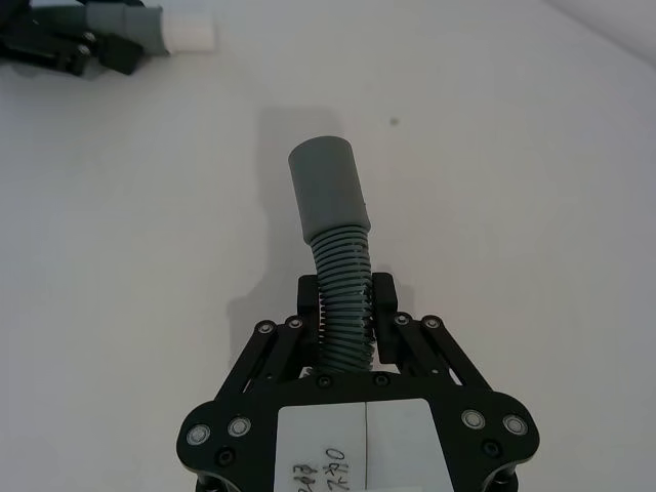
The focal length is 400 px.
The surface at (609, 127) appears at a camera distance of 26 cm.
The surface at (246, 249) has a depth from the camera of 22 cm.
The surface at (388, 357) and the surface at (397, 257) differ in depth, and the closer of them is the surface at (388, 357).
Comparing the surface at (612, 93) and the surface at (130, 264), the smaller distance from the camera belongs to the surface at (130, 264).
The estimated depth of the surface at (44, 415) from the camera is 19 cm.
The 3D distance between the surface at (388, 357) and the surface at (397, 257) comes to 8 cm.
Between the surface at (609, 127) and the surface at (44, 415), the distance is 36 cm.
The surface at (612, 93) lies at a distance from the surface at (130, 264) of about 32 cm.
